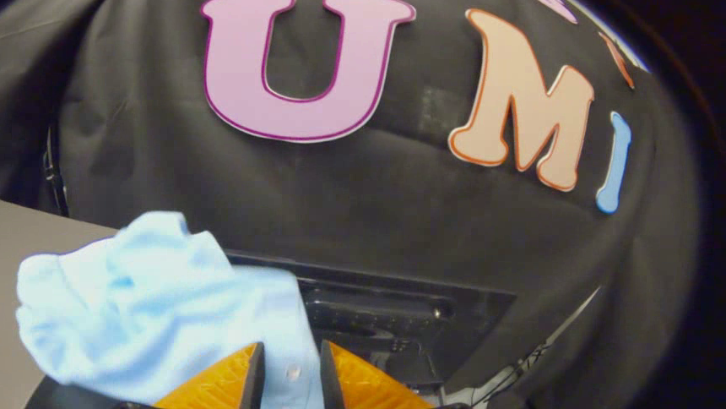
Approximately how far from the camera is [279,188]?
382 mm

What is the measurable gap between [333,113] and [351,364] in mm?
325

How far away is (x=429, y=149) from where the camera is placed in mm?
370

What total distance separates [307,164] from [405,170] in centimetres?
13.4

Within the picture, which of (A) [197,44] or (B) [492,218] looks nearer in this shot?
(A) [197,44]

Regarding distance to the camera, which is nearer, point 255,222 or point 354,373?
point 354,373

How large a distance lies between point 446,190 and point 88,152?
0.644m

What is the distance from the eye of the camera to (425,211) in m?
0.408

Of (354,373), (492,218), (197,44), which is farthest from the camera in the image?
(492,218)

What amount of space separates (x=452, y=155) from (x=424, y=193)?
0.077 meters

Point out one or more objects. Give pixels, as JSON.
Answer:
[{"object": "light blue buttoned shirt", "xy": [152, 313]}, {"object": "washing machine", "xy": [397, 321]}]

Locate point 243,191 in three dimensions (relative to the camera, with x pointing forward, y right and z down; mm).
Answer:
(382, -174, -26)

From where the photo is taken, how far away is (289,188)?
38.3 centimetres

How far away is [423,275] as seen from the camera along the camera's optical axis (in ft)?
1.502

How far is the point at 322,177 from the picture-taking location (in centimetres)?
37.8

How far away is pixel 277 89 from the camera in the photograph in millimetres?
333

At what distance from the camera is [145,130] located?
1.112ft

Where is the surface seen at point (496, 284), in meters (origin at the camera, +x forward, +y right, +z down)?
(0.479, 0.271, 0.164)
